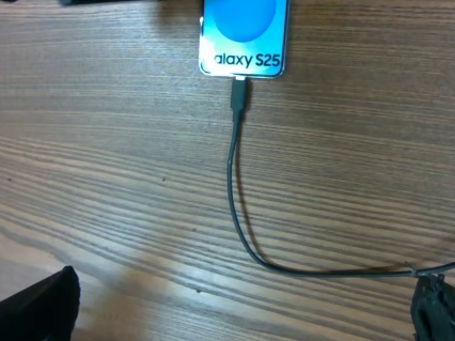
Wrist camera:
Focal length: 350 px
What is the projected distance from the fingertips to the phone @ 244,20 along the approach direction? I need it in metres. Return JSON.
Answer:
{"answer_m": 0.214}
